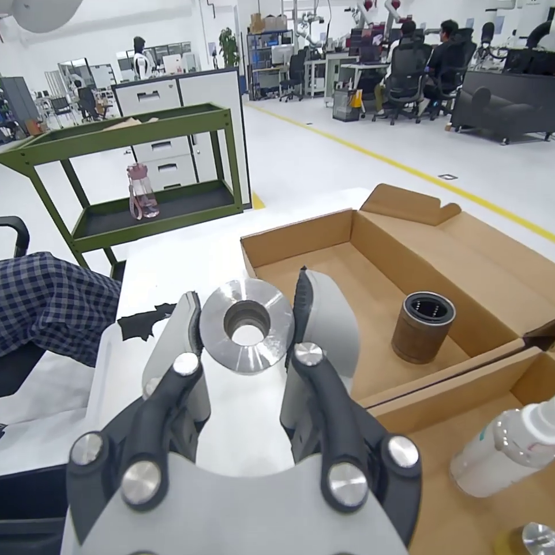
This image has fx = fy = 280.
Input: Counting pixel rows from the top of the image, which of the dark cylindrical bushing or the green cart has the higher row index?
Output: the dark cylindrical bushing
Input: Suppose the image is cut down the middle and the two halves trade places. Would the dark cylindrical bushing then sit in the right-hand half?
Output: no
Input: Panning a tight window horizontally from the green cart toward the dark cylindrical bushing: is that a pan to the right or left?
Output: right
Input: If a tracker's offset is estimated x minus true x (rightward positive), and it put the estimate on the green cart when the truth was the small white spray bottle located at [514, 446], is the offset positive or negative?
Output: negative
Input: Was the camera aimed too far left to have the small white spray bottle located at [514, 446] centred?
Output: yes
